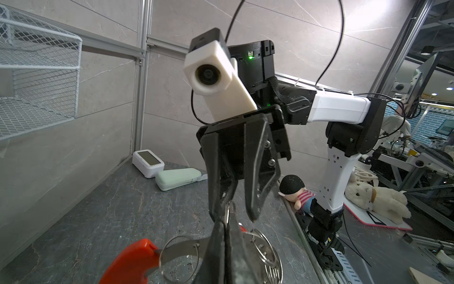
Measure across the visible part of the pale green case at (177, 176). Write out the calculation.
Physical span ≈ 17.1 cm
Endpoints: (156, 183), (199, 170)
Span in the image = sqrt((199 - 156)^2 + (183 - 170)^2) = 45 px
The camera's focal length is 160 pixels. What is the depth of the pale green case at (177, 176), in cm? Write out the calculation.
Distance from the camera = focal length * physical span / span in the image = 160 * 17.1 / 45 = 60.8 cm
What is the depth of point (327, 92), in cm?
31.0
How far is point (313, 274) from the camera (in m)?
0.444
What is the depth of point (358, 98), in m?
0.343
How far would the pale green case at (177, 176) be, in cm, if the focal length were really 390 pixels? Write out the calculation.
Distance from the camera = focal length * physical span / span in the image = 390 * 17.1 / 45 = 148.2 cm
